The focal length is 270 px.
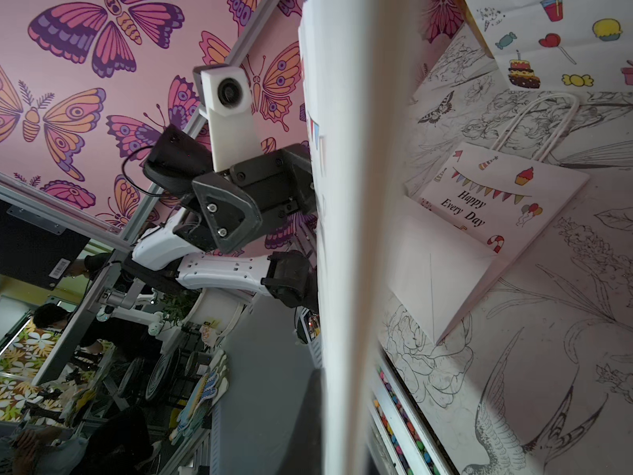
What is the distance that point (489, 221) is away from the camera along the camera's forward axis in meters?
0.376

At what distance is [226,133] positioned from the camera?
0.779ft

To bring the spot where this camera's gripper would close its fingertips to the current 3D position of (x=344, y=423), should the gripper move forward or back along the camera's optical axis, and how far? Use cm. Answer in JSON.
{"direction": "back", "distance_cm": 2.6}

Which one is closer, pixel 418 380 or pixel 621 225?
pixel 621 225

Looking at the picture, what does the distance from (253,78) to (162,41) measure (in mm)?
194

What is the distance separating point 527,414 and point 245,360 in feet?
2.120

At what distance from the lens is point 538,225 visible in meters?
0.324

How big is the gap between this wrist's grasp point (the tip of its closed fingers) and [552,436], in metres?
0.290

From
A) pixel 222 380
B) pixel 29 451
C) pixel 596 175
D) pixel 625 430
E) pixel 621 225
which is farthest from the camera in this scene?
pixel 29 451

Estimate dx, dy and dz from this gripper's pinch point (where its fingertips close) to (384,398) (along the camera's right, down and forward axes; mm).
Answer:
(95, 169, 292)

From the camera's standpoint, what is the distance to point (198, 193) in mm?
225

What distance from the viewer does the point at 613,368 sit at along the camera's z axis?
0.763 feet

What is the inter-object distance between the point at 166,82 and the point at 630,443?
34.21 inches

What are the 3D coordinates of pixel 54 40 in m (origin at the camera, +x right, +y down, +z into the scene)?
(-0.521, -0.366, 0.545)

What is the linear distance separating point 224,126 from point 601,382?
0.401 meters

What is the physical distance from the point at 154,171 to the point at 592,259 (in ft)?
1.631

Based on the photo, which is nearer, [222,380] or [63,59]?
[63,59]

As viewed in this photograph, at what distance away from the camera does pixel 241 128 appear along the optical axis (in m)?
0.242

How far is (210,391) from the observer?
759mm

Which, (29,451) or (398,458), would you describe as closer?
(398,458)

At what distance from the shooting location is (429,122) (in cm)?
59.2

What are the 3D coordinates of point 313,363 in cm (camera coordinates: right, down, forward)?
(-0.6, 23.2, 53.2)

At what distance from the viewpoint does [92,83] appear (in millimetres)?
586

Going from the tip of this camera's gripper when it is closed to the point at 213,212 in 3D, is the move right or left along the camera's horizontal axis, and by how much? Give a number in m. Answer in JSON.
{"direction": "left", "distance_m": 0.091}

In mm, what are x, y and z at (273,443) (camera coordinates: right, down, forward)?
(-82, 366, 519)

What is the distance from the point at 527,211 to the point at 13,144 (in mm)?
974

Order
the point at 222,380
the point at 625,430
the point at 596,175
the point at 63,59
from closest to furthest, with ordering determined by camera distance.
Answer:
the point at 625,430, the point at 596,175, the point at 63,59, the point at 222,380
